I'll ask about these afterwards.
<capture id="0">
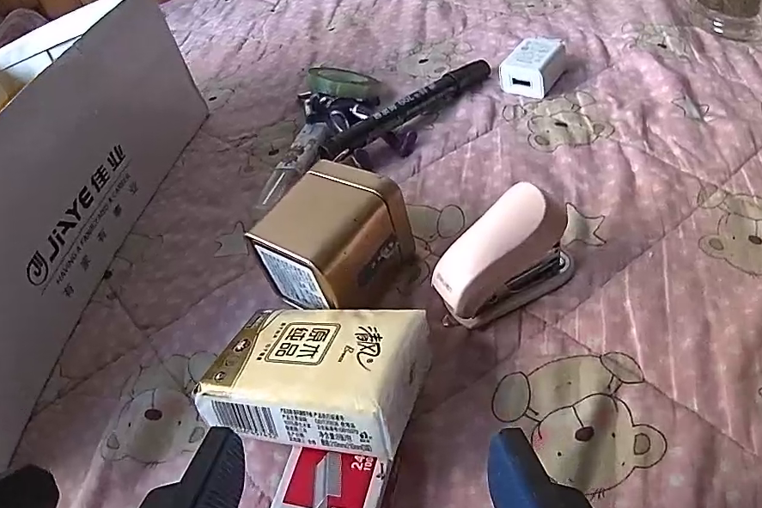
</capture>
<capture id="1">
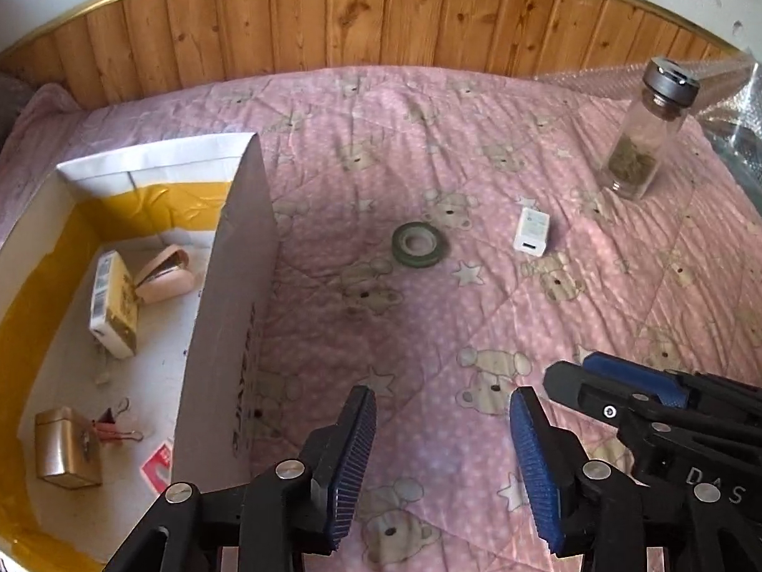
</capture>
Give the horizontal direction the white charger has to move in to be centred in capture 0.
left
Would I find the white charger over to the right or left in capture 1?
right
